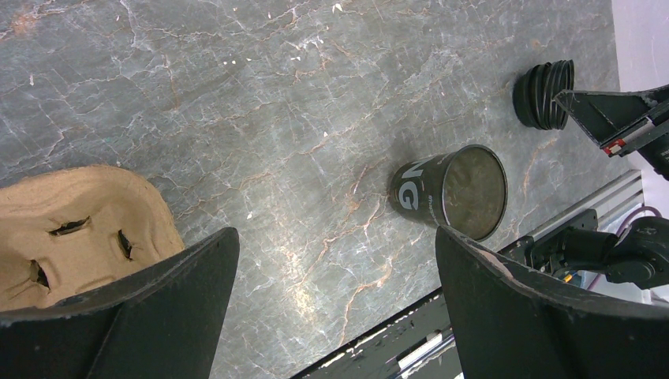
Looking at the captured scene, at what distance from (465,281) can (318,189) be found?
0.231 m

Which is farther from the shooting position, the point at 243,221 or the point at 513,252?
the point at 513,252

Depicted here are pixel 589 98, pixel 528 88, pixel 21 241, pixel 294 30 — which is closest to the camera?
pixel 21 241

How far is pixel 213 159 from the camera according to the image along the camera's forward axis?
0.931 feet

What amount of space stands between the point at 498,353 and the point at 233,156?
253 millimetres

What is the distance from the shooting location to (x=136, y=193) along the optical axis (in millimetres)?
191

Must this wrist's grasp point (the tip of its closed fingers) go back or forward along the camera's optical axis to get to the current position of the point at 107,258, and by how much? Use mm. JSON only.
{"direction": "forward", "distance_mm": 68}

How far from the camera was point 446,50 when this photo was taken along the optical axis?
411 millimetres

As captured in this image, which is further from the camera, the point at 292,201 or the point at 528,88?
the point at 528,88

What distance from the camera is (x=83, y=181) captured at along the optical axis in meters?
0.176

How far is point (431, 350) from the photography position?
41.1cm

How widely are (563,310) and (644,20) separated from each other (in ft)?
2.700

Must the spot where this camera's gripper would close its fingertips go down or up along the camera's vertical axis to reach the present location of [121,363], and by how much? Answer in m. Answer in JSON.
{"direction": "down", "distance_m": 0.016}

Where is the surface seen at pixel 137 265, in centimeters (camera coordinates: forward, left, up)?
(22.3, 13.3, -4.9)

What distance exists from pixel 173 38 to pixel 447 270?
0.873 feet

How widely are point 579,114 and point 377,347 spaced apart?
1.194ft

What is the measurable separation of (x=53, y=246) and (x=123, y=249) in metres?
0.036

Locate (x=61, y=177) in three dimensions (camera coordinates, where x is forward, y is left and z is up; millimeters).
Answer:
(171, 141, 7)

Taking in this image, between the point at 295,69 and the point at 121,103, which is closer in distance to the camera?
the point at 121,103

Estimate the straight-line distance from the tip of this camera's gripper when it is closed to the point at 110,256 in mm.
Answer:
163

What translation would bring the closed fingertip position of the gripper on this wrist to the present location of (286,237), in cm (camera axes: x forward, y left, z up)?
(16.8, 4.7, -2.5)

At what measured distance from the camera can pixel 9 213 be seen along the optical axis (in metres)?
0.163

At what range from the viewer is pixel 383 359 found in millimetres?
377

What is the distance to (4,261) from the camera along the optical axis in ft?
0.625

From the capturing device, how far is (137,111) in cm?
25.6

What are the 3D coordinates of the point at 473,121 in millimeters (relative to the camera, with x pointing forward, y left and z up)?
(437, -172, 88)

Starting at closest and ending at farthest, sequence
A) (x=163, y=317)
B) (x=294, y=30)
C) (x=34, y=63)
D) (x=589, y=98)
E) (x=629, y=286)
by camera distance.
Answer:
(x=163, y=317)
(x=34, y=63)
(x=294, y=30)
(x=589, y=98)
(x=629, y=286)
